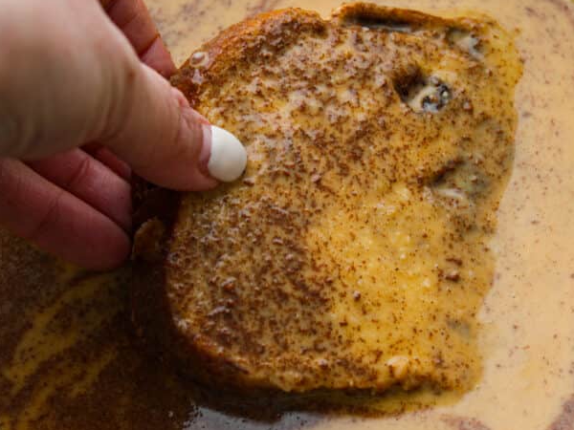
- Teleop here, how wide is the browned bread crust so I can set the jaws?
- about 0.095 meters
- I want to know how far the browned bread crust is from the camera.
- about 0.377 meters
